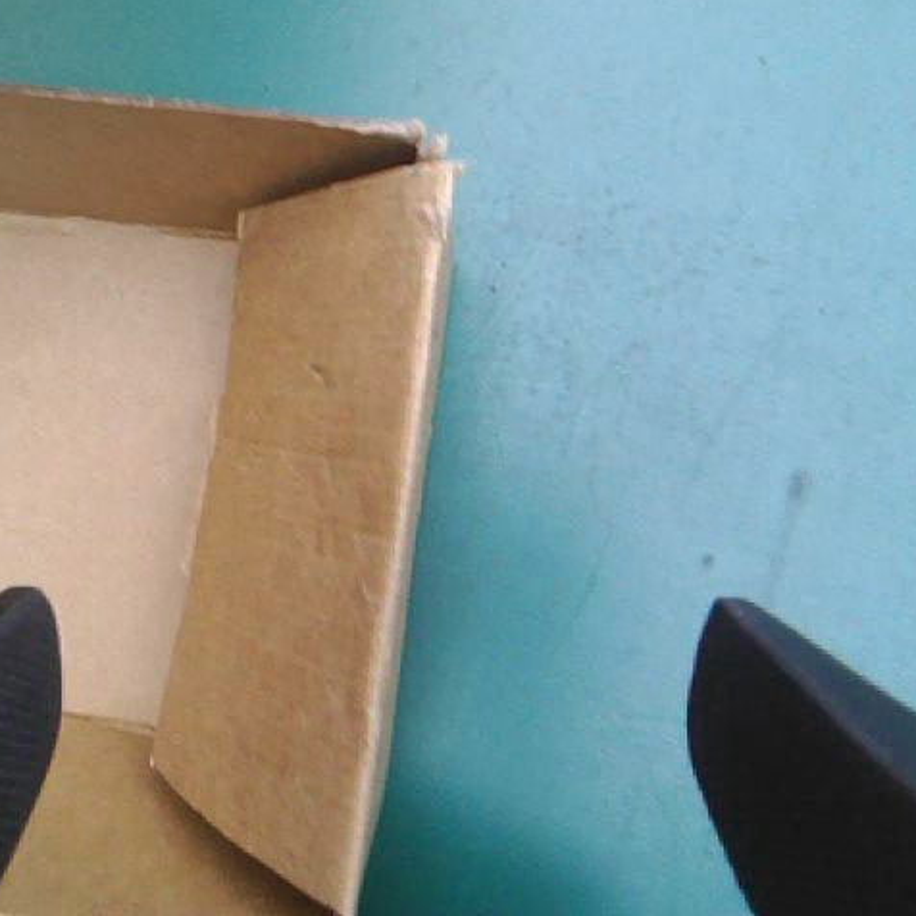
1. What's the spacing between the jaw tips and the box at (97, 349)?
~25 cm
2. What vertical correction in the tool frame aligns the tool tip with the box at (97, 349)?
down: 3 cm
